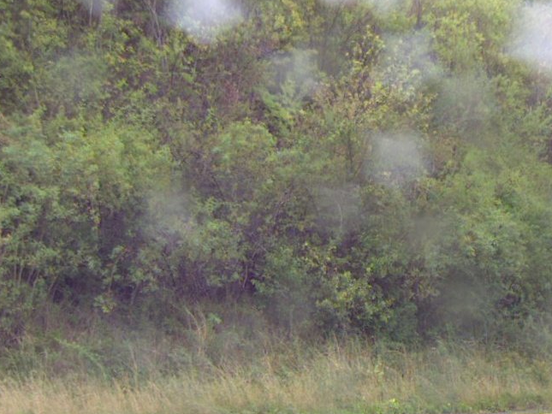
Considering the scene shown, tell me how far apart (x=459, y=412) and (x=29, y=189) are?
6.97 meters

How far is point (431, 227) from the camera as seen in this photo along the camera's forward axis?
17324 millimetres

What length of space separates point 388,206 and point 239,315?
394 cm

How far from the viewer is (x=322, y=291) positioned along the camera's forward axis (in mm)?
15900

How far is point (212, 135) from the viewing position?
16.2m

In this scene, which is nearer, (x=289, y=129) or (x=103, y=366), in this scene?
(x=103, y=366)

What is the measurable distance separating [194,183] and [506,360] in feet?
23.5

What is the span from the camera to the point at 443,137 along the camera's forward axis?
773 inches

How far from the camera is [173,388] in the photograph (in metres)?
11.9

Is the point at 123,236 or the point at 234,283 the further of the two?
the point at 234,283

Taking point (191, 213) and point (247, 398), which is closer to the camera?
point (247, 398)

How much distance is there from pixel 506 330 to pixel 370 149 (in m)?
5.25

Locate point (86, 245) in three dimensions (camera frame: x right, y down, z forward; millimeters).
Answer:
(-3046, 582, 13361)

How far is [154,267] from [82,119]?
2918 mm

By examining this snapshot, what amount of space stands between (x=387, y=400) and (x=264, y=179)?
5151 millimetres

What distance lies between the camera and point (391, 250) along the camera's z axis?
16.9 m

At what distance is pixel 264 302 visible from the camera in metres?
15.8

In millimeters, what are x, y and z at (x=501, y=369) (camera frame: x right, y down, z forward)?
(4097, 2878, 15580)

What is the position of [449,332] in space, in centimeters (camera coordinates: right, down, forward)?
(355, 250, 1756)

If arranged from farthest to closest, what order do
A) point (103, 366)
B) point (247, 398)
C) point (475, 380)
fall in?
point (475, 380)
point (103, 366)
point (247, 398)

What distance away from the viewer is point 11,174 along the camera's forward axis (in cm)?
1480

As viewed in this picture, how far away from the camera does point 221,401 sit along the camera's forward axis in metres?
10.8

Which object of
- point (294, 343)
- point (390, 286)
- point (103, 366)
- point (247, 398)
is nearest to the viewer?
point (247, 398)
